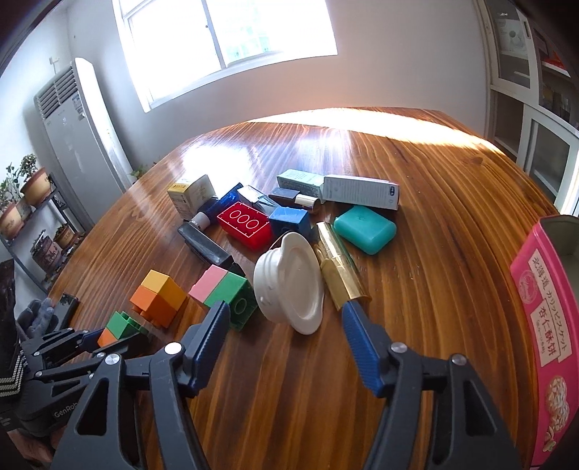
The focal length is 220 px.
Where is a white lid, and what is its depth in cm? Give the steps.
Location: (288, 286)
Edges: (288, 233), (288, 323)
Size in pixels = 323 - 233 = 90 px
Real size ≈ 5.4 cm
Depth = focal length * real size / size in pixels = 220 * 5.4 / 90 = 13.2 cm
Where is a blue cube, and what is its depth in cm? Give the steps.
Location: (284, 219)
Edges: (269, 220), (310, 224)
Size in pixels = sqrt((310 - 269)^2 + (224 - 220)^2) = 41 px
Real size ≈ 3.6 cm
Depth = focal length * real size / size in pixels = 220 * 3.6 / 41 = 19.3 cm
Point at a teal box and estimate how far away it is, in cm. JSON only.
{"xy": [360, 226], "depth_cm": 18.5}
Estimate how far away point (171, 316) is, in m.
0.173
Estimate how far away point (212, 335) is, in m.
0.085
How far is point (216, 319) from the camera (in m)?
0.095
